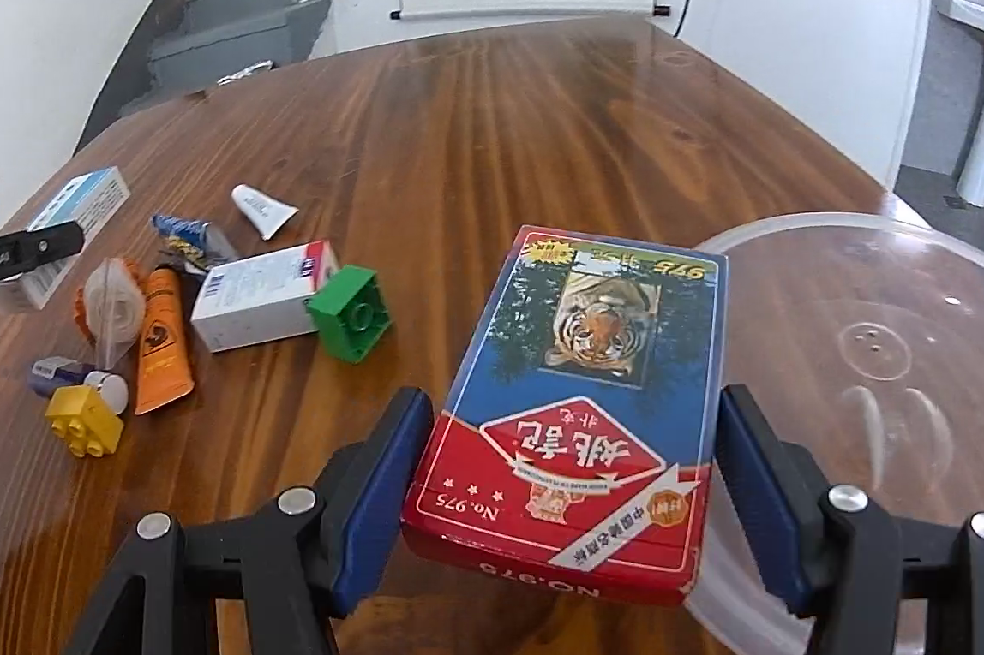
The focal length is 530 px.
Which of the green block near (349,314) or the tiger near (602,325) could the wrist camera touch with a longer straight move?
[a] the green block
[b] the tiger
a
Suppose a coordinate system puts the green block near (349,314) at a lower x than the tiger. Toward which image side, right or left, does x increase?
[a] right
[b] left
a
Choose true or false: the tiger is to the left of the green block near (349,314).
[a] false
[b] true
a
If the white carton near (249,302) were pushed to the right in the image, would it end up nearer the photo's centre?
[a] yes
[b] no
a
